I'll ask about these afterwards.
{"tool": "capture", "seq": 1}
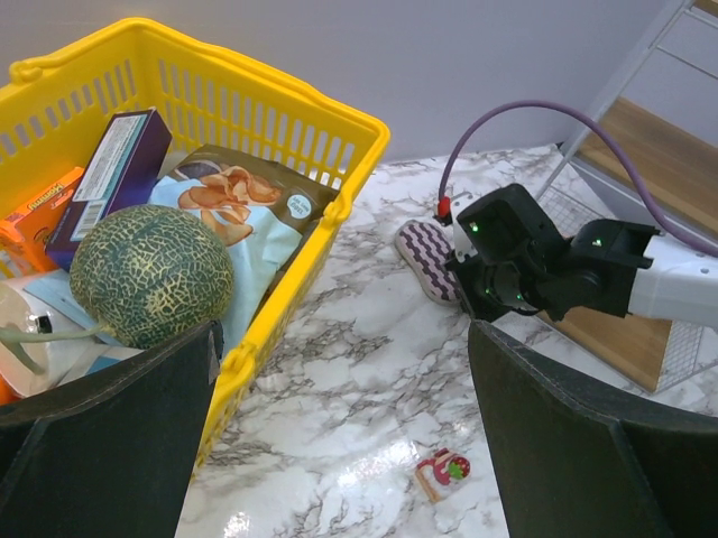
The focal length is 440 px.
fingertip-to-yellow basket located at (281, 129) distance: 0.408 metres
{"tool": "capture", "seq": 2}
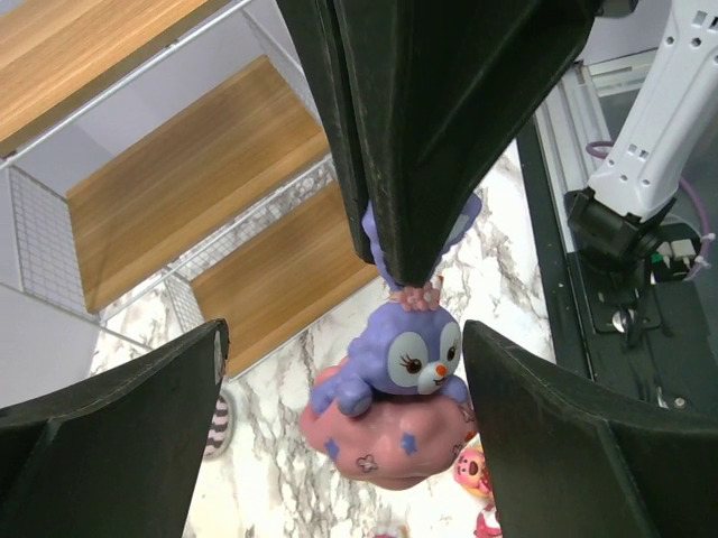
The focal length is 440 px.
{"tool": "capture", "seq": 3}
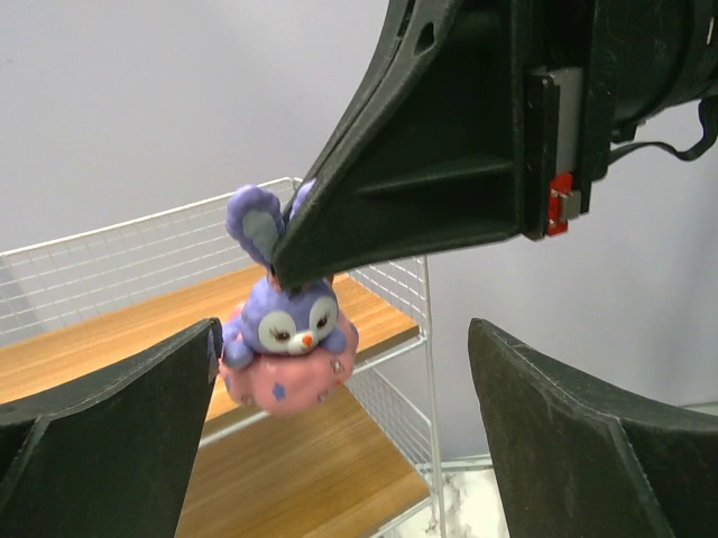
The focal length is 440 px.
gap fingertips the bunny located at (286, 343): 0.020 metres
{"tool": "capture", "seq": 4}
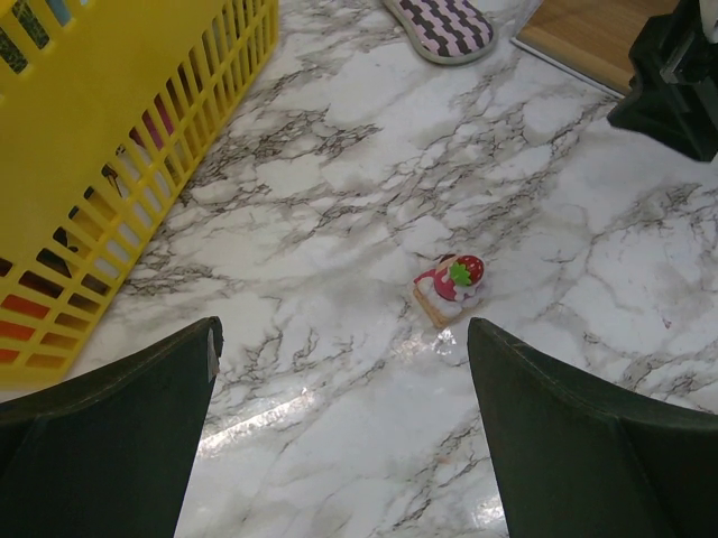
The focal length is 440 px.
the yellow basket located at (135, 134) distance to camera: 0.291 metres
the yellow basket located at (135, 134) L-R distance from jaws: left: 0.145 metres
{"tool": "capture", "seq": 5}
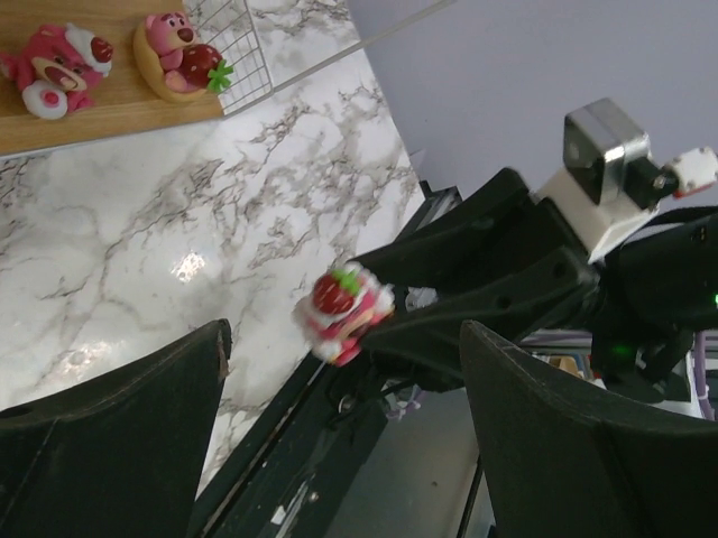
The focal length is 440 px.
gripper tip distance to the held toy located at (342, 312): 0.063 metres
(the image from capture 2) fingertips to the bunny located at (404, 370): 0.032 metres
